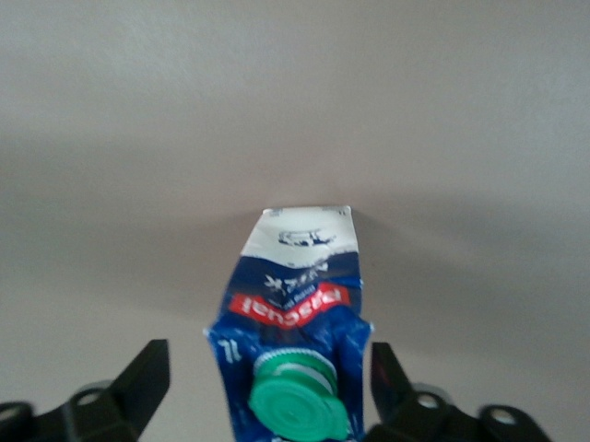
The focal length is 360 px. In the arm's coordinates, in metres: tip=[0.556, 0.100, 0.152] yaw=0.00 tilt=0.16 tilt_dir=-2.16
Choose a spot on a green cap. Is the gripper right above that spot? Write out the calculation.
Green cap: pixel (295, 406)
Going straight down, the gripper lands at: (273, 352)
Gap right in the image ≈ 0.014 m
Gap up in the image ≈ 0.009 m, after correcting for the viewing angle (in raw pixels, the point is below the landing spot)
Image right, in the arm's axes = (cos(yaw), sin(yaw)) = (cos(0.00), sin(0.00)) = (1.000, 0.000)
Image up, in the arm's axes = (-sin(yaw), cos(yaw)) = (0.000, 1.000)
Move = gap right × image right + gap up × image up = 0.014 × (1.000, 0.000) + 0.009 × (0.000, 1.000) = (0.014, 0.009) m
New position = tip + move = (0.556, 0.100) + (0.014, 0.009) = (0.570, 0.109) m
Length of the move = √(0.014² + 0.009²) = 0.017 m
Lined up (within 0.02 m)? 0.017 < 0.02, so yes
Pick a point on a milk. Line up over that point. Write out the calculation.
Milk: pixel (295, 313)
Going straight down, the gripper lands at: (273, 352)
Gap right in the image ≈ 0.012 m
Gap up in the image ≈ 0.026 m
Image right, in the arm's axes = (cos(yaw), sin(yaw)) = (cos(0.00), sin(0.00)) = (1.000, 0.000)
Image up, in the arm's axes = (-sin(yaw), cos(yaw)) = (0.000, 1.000)
Move = gap right × image right + gap up × image up = 0.012 × (1.000, 0.000) + 0.026 × (0.000, 1.000) = (0.012, 0.026) m
New position = tip + move = (0.556, 0.100) + (0.012, 0.026) = (0.568, 0.126) m
Length of the move = √(0.012² + 0.026²) = 0.029 m
Lined up before moving (within 0.02 m)? 0.029 ≥ 0.02, so no
